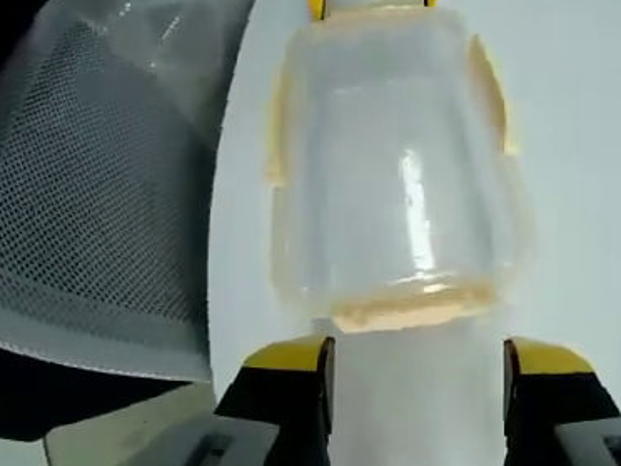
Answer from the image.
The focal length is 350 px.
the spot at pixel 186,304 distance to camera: 25cm
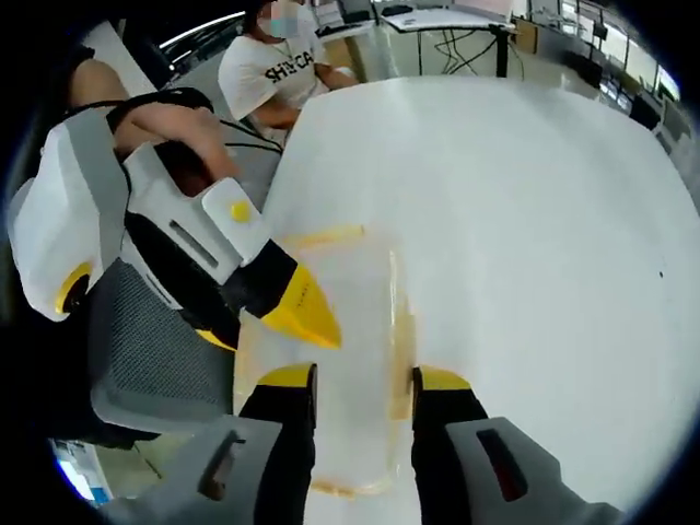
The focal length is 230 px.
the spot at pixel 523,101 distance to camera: 28cm
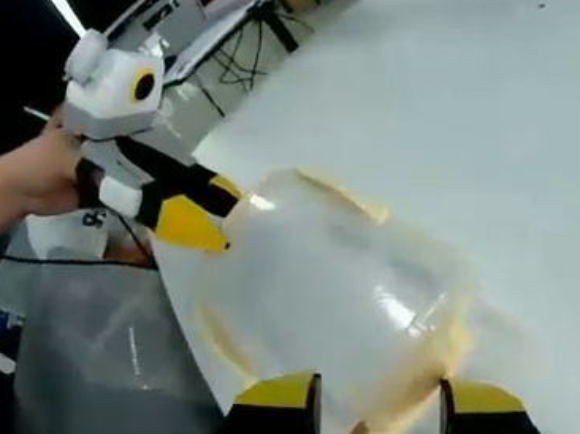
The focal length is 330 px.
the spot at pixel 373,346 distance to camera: 17cm
